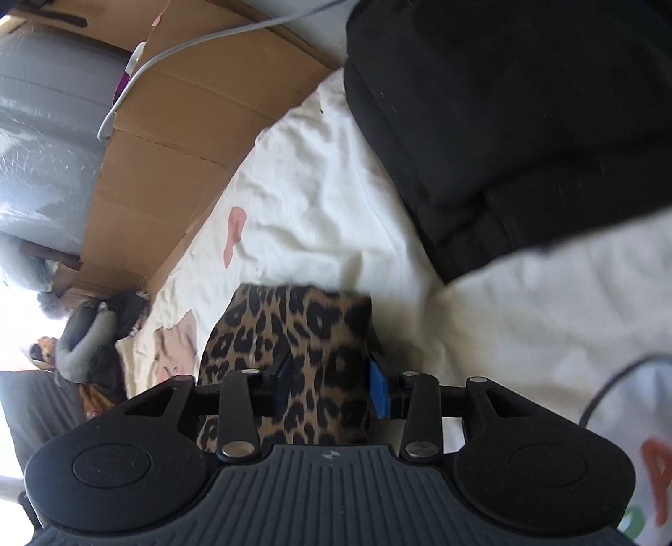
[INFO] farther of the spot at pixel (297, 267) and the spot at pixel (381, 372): spot at pixel (297, 267)
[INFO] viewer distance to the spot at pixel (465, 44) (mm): 137
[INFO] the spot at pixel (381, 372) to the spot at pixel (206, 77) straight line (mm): 372
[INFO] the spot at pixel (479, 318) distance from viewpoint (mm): 152
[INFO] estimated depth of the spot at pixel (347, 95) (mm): 238
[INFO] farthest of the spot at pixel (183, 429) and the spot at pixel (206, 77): spot at pixel (206, 77)
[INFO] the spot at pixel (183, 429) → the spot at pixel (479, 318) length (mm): 143
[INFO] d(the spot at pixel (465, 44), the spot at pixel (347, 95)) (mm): 124
